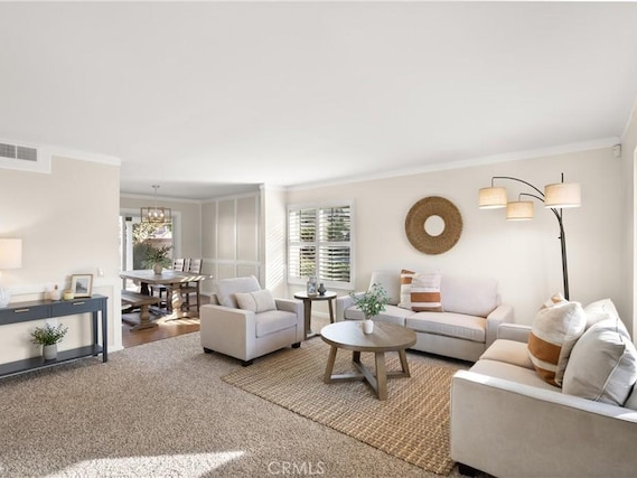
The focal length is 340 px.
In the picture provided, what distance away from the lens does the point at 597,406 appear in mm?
1621

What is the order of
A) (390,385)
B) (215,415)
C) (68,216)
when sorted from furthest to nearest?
(68,216), (390,385), (215,415)

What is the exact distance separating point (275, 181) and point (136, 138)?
2.75 meters

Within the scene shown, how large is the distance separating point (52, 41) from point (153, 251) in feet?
17.3

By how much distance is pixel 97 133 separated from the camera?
3289mm

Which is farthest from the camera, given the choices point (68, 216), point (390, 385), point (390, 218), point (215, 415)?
point (390, 218)

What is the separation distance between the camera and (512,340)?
10.2ft

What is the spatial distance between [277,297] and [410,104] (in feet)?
15.0

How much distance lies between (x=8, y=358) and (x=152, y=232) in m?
4.94

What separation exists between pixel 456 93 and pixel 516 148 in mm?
1944

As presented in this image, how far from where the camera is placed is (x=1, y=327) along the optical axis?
338cm

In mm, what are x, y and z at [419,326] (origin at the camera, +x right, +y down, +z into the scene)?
(1142, 991, 3893)

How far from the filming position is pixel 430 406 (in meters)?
2.75

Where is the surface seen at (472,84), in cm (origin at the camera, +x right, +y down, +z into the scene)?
(104, -104, 230)

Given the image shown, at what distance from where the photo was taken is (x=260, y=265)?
6701 mm

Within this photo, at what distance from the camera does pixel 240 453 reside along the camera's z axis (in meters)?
2.15

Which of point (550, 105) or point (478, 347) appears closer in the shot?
point (550, 105)

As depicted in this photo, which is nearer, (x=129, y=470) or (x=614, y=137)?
(x=129, y=470)

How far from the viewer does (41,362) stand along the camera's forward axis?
3397 mm

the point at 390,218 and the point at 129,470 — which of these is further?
the point at 390,218

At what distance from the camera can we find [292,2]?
150 cm

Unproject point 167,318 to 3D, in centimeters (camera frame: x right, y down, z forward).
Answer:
(-264, 139, 597)

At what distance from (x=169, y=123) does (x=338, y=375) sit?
2.79 m
